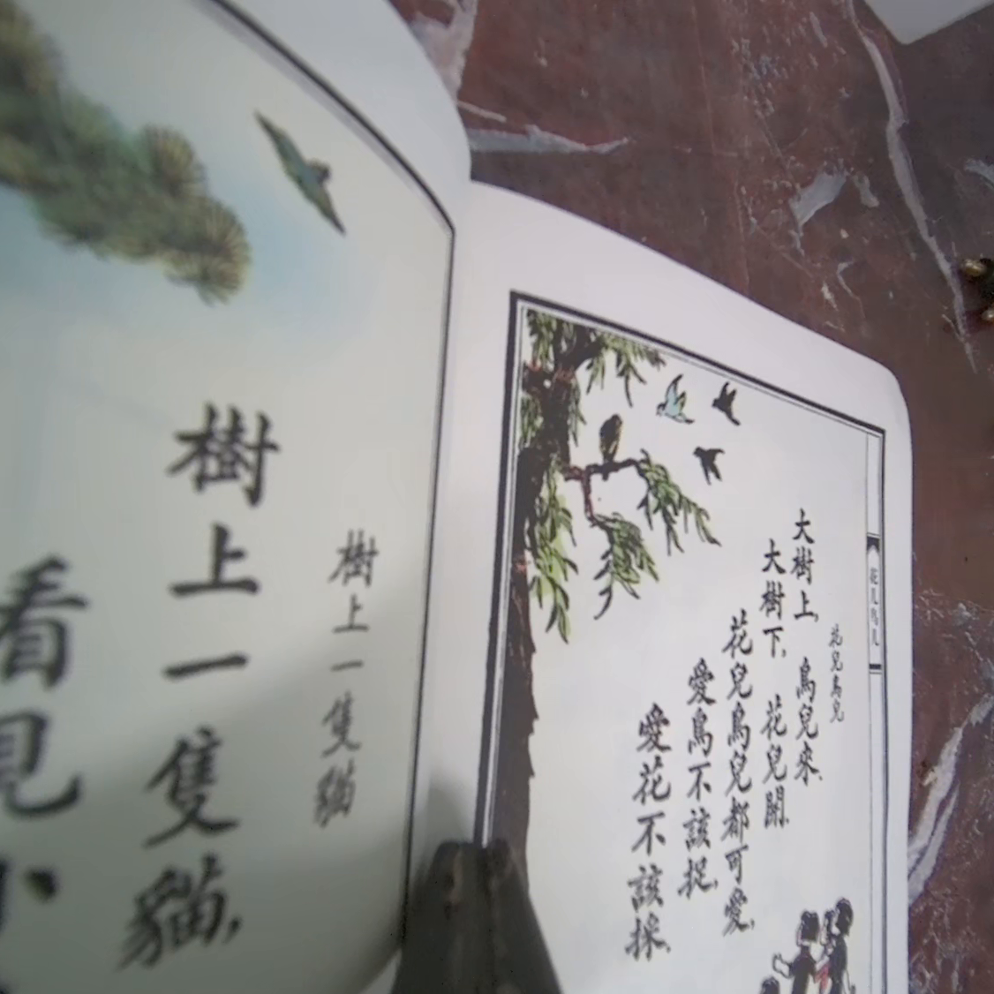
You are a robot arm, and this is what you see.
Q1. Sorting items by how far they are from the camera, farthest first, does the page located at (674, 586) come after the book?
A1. no

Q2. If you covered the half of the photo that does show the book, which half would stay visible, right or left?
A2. right

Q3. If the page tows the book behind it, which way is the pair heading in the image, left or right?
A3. right

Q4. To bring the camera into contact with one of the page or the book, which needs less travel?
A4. the book

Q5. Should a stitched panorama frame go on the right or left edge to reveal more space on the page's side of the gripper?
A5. right

